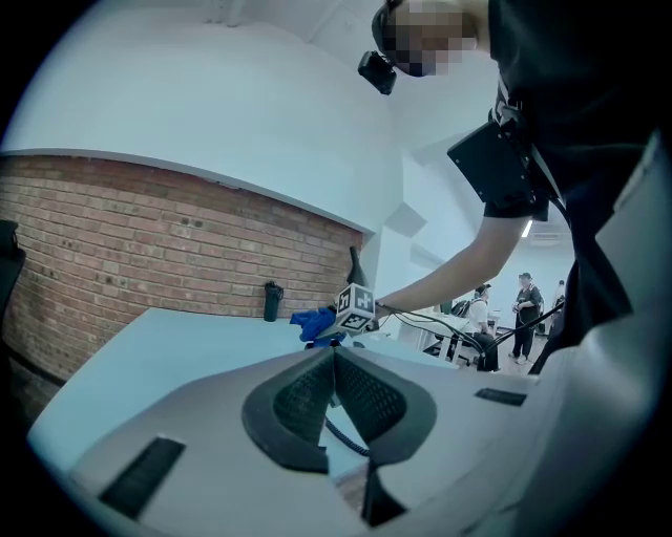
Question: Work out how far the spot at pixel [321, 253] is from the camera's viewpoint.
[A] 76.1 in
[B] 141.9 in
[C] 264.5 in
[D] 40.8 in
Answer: D

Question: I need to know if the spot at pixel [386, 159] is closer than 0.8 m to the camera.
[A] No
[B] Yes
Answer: A

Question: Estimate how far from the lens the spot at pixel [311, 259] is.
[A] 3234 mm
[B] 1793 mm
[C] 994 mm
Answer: C

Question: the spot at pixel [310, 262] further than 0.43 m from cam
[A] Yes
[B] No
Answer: A

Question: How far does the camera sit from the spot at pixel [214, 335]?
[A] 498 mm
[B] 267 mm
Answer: A

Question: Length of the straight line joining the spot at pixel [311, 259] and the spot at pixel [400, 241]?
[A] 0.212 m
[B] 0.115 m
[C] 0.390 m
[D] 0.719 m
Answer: D

